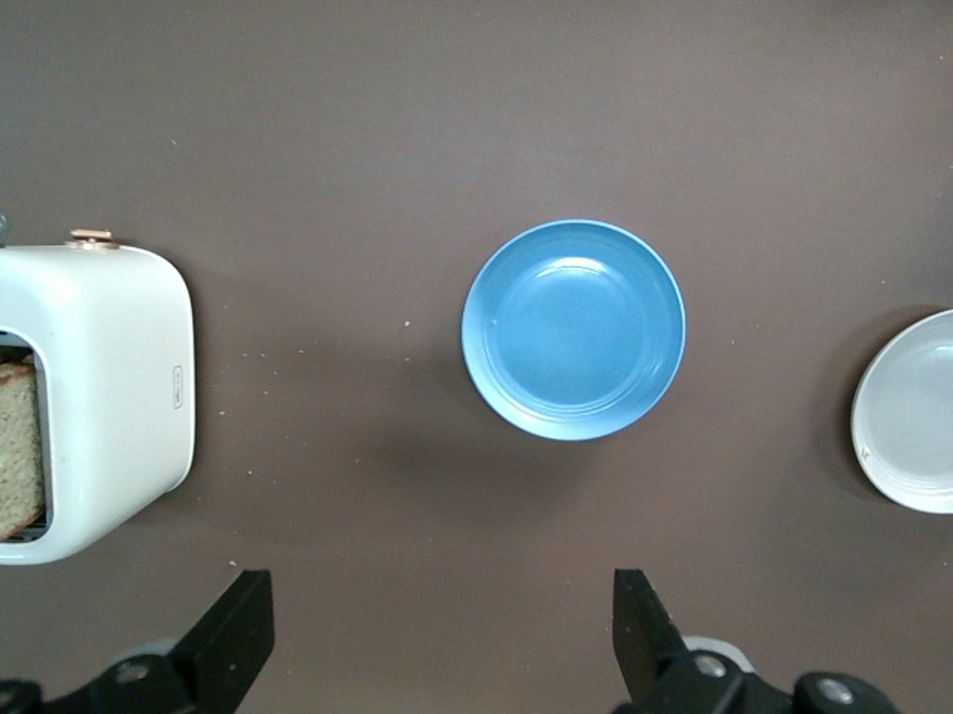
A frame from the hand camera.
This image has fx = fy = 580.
Query: Depth to the blue plate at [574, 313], please.
Result: 52.9 cm
Query: How far do I shift left or right to line up with the brown wholegrain bread slice?
Result: 29.7 cm left
Query: side-to-side offset of the blue plate from fingertips
Result: 9.4 cm right
